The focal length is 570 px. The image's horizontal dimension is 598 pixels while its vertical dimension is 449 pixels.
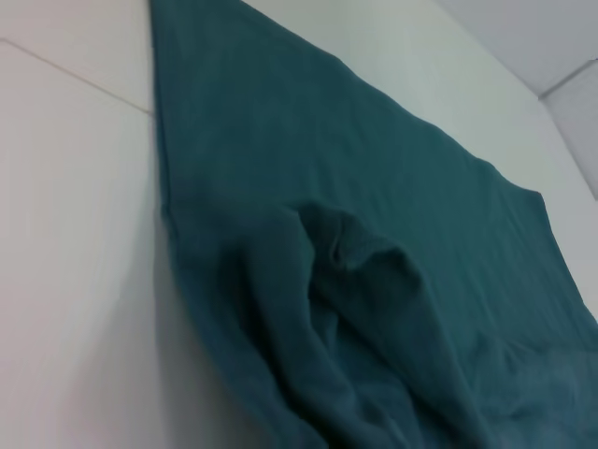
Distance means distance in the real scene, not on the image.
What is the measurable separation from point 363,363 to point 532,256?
0.345m

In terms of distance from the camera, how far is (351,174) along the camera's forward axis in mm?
418

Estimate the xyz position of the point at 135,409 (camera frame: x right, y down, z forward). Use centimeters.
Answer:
(-5.8, 6.6, 21.0)

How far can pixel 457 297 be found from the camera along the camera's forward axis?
42.7cm

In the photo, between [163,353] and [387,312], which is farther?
[387,312]

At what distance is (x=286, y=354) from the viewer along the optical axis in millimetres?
264

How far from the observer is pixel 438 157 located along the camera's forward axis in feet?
1.818

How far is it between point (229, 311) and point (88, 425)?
0.082 metres

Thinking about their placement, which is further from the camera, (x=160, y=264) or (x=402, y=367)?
(x=402, y=367)

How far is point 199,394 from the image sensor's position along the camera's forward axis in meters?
0.232

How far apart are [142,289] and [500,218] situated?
438 millimetres

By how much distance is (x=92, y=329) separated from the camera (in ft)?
0.706

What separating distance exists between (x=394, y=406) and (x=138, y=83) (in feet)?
0.725

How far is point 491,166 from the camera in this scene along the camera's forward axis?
64.7 centimetres

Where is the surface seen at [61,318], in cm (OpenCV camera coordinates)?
(-8.4, 3.3, 20.9)

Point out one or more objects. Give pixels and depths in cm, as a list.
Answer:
- cloth [374, 310]: 31.2 cm

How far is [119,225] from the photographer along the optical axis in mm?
250

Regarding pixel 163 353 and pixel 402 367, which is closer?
pixel 163 353
